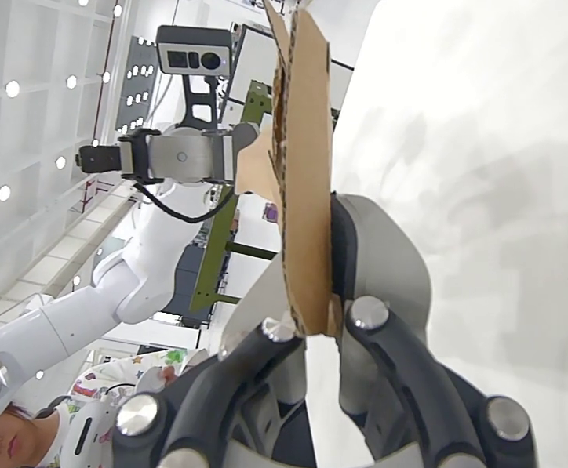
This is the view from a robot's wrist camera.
i need the depth for the cardboard seen at <302, 168> 10.0 centimeters
How far is the point at <533, 211> from me, looking through this camera? 20.7 centimeters
Along the viewing direction, how far away is the point at <154, 0>? 593.5 centimeters
